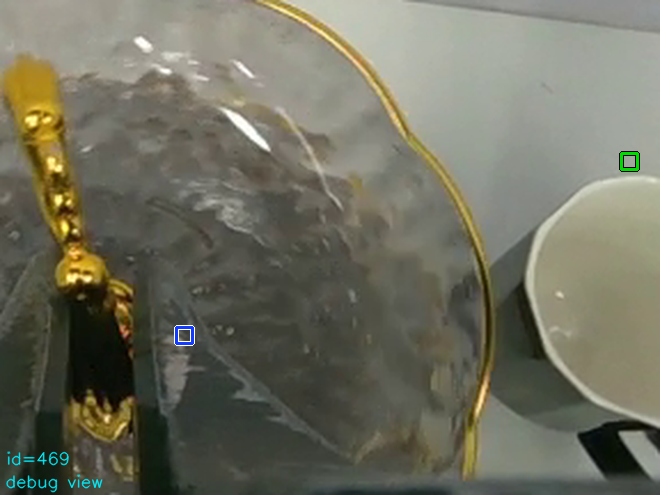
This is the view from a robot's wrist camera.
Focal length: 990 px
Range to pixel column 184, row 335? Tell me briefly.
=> Depth: 0.108 m.
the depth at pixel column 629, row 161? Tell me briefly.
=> The depth is 0.488 m.
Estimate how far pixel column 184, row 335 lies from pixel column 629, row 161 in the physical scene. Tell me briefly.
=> It's about 0.412 m.
